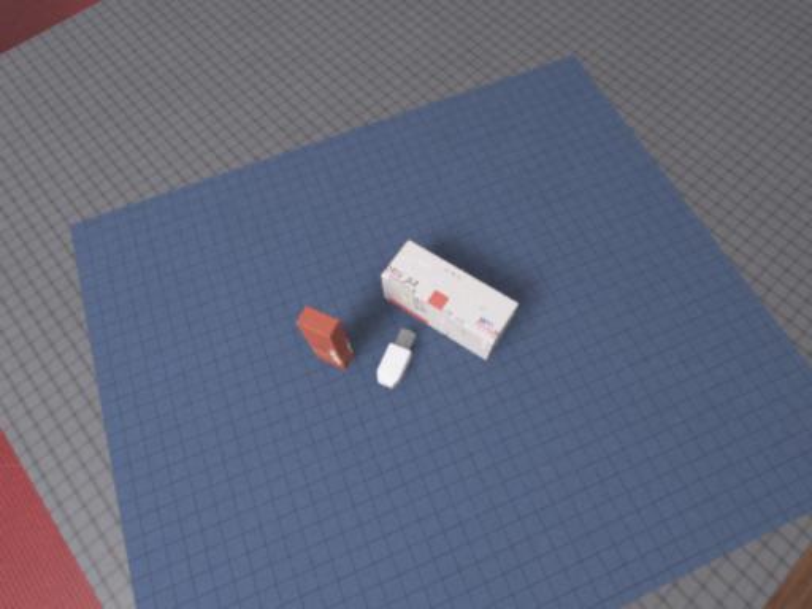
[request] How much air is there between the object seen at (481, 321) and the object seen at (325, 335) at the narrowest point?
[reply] Approximately 2.1 in.
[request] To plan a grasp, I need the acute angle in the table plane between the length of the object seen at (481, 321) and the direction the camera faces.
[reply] Approximately 53°.
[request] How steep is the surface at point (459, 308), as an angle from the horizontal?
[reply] Approximately 1°.
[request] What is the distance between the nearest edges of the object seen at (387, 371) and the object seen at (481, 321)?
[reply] Approximately 0.6 in.
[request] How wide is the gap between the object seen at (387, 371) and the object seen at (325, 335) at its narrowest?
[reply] Approximately 0.9 in.
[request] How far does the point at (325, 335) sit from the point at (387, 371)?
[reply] Approximately 2.8 in.
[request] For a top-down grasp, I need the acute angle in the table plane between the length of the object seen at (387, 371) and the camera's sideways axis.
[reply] Approximately 67°.
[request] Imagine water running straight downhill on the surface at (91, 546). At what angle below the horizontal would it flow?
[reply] Approximately 0°.
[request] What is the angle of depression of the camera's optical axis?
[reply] Approximately 67°.
